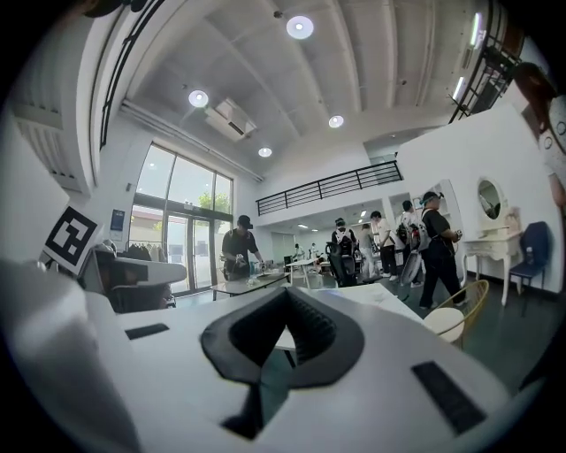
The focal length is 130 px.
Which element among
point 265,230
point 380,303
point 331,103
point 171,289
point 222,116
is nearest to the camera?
point 380,303

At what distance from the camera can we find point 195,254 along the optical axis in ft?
11.969

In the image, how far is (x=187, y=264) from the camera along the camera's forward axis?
10.974ft

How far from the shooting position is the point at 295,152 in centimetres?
569.2

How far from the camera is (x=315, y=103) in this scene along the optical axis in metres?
3.901

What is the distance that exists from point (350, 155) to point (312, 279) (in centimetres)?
480.3

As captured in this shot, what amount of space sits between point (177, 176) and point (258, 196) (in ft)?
12.184

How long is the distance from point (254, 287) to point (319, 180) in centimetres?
460.6

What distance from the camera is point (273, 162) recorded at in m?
6.222

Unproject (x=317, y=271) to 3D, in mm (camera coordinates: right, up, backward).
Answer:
(1088, -1755, -4691)

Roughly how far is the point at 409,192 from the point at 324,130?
13.963 ft

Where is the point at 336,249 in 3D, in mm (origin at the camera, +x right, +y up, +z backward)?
(571, -308, -1488)

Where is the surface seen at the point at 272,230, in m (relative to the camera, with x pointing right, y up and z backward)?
(-0.781, -0.374, -7.088)

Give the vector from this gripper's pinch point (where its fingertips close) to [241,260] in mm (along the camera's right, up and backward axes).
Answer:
(-659, -490, -1751)

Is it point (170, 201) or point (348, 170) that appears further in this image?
point (348, 170)

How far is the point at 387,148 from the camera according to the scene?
455.8 cm

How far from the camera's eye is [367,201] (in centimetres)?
402.5

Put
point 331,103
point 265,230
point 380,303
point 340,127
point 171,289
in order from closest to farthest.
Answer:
point 380,303 → point 171,289 → point 331,103 → point 340,127 → point 265,230

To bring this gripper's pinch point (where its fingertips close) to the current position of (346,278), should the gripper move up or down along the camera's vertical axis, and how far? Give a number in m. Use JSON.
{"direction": "down", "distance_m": 0.555}

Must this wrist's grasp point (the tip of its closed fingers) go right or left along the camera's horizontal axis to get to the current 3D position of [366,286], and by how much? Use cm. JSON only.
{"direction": "right", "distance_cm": 60.9}

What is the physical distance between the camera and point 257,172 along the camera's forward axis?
21.047ft

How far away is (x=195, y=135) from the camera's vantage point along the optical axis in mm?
3423

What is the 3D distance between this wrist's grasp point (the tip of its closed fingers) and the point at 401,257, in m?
4.068

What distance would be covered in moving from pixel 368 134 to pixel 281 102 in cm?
352.0

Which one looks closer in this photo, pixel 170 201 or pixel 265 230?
pixel 170 201

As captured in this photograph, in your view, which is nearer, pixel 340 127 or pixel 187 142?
pixel 187 142

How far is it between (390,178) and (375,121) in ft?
8.415
